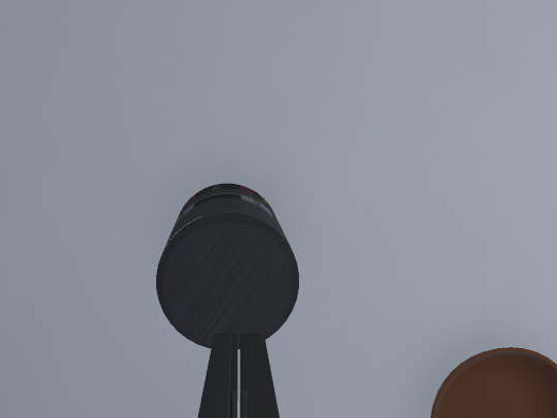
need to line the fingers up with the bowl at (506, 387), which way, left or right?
Right.
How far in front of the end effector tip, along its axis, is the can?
10.7 centimetres.
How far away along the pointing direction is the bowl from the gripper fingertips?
21.5 centimetres.
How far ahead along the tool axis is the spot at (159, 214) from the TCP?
21.6 centimetres.
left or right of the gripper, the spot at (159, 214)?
Left.
